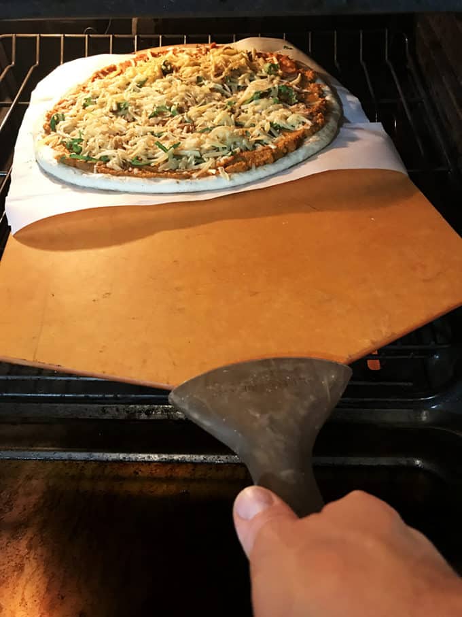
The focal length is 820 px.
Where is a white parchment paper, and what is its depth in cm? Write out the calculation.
Pixel: (70, 198)
Edge pixels: (13, 160), (383, 130)
Size in pixels = √((383 − 13)² + (160 − 130)²) = 371 px
True size ≈ 35.6 cm
Distance = focal length × true size / size in pixels = 820 × 35.6 / 371 = 78.7 cm
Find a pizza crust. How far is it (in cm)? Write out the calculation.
Pixel: (188, 184)
Edge pixels: (49, 173), (335, 135)
Size in pixels = √((335 − 49)² + (173 − 135)²) = 289 px
True size ≈ 27.0 cm
Distance = focal length × true size / size in pixels = 820 × 27.0 / 289 = 76.6 cm
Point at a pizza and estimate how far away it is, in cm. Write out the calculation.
Pixel: (189, 120)
Edge pixels: (37, 139), (338, 103)
Size in pixels = √((338 − 37)² + (139 − 103)²) = 303 px
True size ≈ 30.1 cm
Distance = focal length × true size / size in pixels = 820 × 30.1 / 303 = 81.5 cm
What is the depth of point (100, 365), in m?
0.617
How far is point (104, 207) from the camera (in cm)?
75.2
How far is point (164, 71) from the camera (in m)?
0.879
